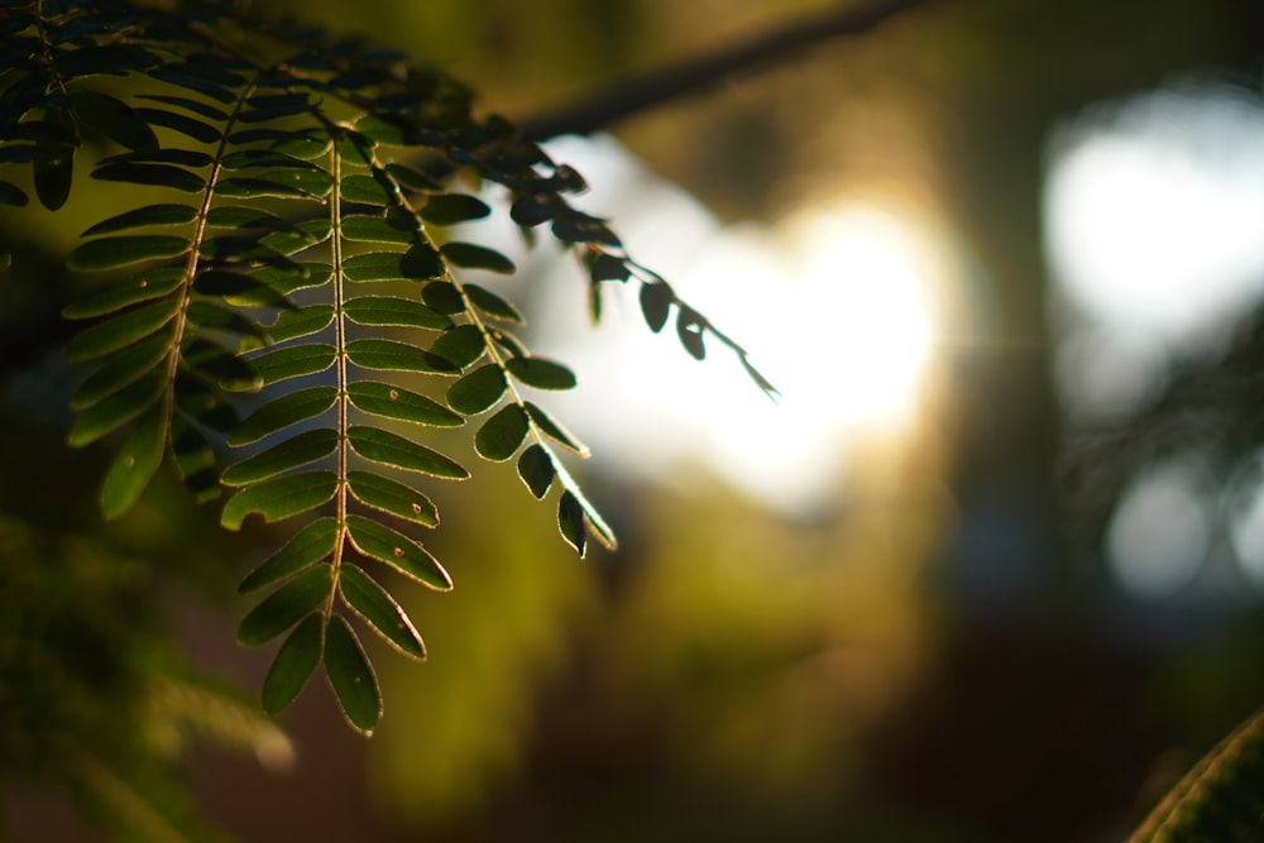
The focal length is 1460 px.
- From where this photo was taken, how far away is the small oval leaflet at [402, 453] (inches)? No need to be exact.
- 7 inches
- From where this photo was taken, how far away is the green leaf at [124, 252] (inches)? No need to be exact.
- 7 inches
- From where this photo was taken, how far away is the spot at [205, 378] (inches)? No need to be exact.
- 6 inches
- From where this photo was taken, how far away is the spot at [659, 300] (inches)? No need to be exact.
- 7 inches
